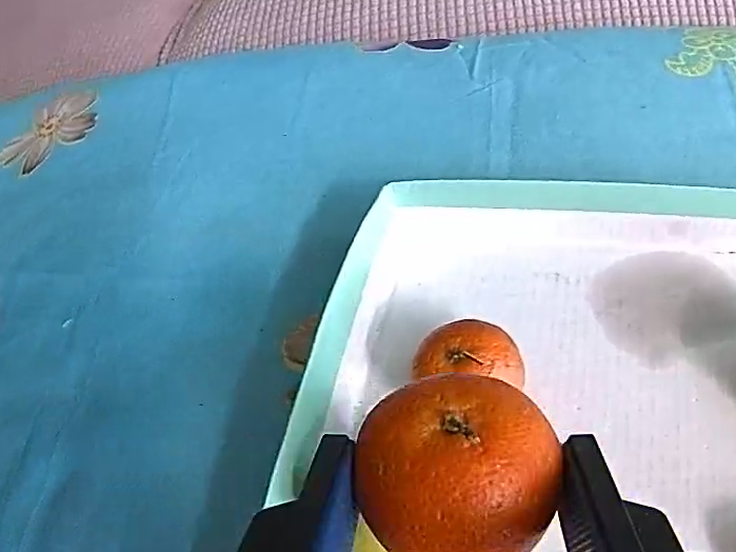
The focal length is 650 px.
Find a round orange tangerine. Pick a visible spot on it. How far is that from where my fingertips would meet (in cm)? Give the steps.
Where the fingertips would meet: pixel (457, 465), depth ≈ 12.9 cm
Round orange tangerine: pixel (458, 477), depth ≈ 10.0 cm
Forward = object depth - fingertip depth = 10.0 - 12.9 = -2.9 cm
Right of the fingertips ≈ 0.0 cm
Down from the fingertips ≈ -0.6 cm
Straight-line distance = √(forward² + right² + down²) = √((-2.9)² + 0.0² + (-0.6)²) = 3.0 cm
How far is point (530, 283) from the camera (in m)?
0.250
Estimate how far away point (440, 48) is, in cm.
36.1
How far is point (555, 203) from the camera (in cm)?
24.7
